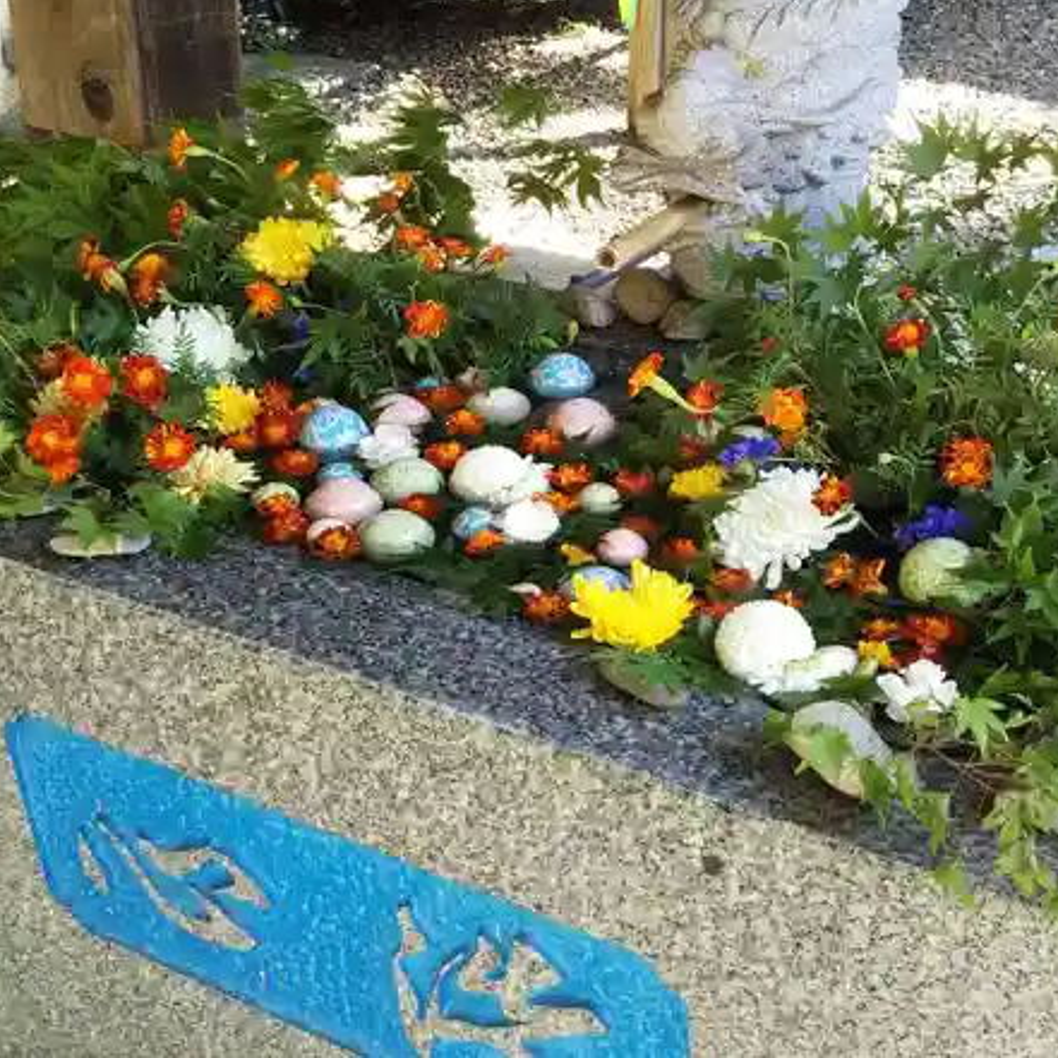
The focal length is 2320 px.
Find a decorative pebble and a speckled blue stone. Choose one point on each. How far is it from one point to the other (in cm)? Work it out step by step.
Decorative pebble: pixel (344, 502), depth ≈ 166.7 cm
Speckled blue stone: pixel (598, 576), depth ≈ 154.4 cm
Offset across the image ≈ 18.6 cm
Depth offset = 166.7 - 154.4 = 12.3 cm
Straight-line distance = √(offset across the image² + depth offset²) = √(18.6² + 12.3²) = 22.3 cm
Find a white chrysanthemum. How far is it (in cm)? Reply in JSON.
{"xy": [778, 526], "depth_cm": 154.9}
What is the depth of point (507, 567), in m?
1.61
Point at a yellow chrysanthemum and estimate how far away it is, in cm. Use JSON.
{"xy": [634, 608], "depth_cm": 148.5}
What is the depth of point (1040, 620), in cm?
145.7
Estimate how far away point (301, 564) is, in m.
1.64
